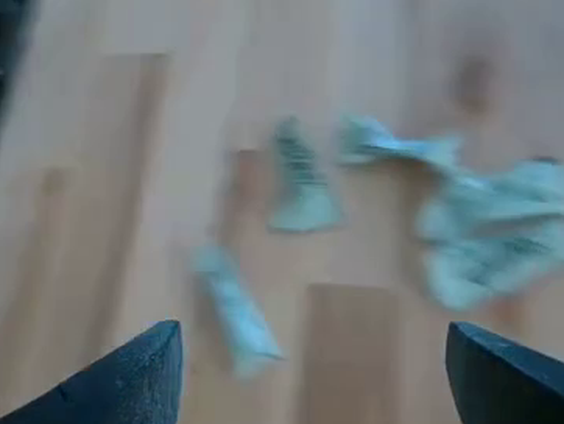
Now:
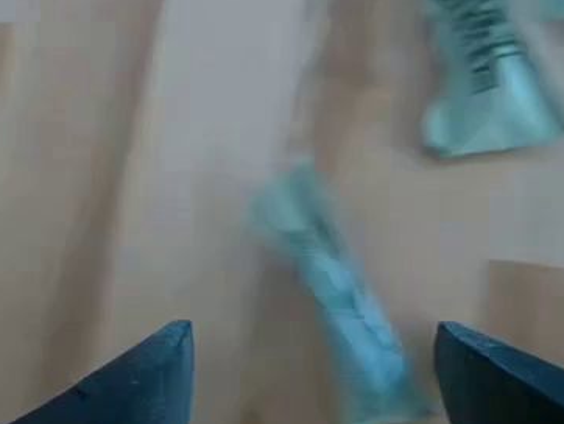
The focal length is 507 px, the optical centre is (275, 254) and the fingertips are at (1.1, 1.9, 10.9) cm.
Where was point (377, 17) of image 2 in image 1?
[257, 163]
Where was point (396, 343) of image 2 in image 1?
[263, 324]
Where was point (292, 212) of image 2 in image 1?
[212, 262]
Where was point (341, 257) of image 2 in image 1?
[234, 283]
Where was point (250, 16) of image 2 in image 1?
[193, 163]
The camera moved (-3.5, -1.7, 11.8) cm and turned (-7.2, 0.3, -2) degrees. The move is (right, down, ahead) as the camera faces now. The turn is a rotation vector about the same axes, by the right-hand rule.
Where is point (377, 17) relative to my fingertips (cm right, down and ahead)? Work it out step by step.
Same point in image 1: (257, 163)
Lens distortion: small
Corrected for the turn = (257, 163) rotated by (7.2, -0.3, 2) degrees = (258, 95)
Parallax in x = 258 − 377 = -119 px
Pixels from centre = 258 − 275 = -17 px
Depth = (focal length × move right − pixels from centre × move ahead) ÷ parallax = (507 × (-3.5) − (-17) × 11.8) ÷ (-119) = (-1774.5 − (-200.6)) ÷ (-119) = -1573.9 ÷ (-119) = 13.2 cm
Right of the camera = (x − centre x) × depth ÷ focal length = (377 − 275) × 13.2 ÷ 507 = 2.7 cm
Down from the camera = (y − centre y) × depth ÷ focal length = (17 − 254) × 13.2 ÷ 507 = -6.2 cm
From the fingertips = (right, down, depth) − fingertips = (2.7, -6.2, 13.2) − (1.1, 1.9, 10.9) = (1.6, -8.1, 2.3) cm
Between the fingers? no
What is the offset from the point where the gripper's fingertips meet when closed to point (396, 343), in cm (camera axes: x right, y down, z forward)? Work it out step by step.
Same point in image 1: (263, 324)
Lens distortion: small
Corrected for the turn = (263, 324) rotated by (7.2, -0.3, 2) degrees = (259, 259)
Parallax in x = 259 − 396 = -137 px
Pixels from centre = 259 − 275 = -16 px
Depth = (focal length × move right − pixels from centre × move ahead) ÷ parallax = (507 × (-3.5) − (-16) × 11.8) ÷ (-137) = (-1774.5 − (-188.8)) ÷ (-137) = -1585.7 ÷ (-137) = 11.6 cm
Right of the camera = (x − centre x) × depth ÷ focal length = (396 − 275) × 11.6 ÷ 507 = 2.8 cm
Down from the camera = (y − centre y) × depth ÷ focal length = (343 − 254) × 11.6 ÷ 507 = 2.0 cm
From the fingertips = (right, down, depth) − fingertips = (2.8, 2.0, 11.6) − (1.1, 1.9, 10.9) = (1.7, 0.1, 0.7) cm
Between the fingers? yes
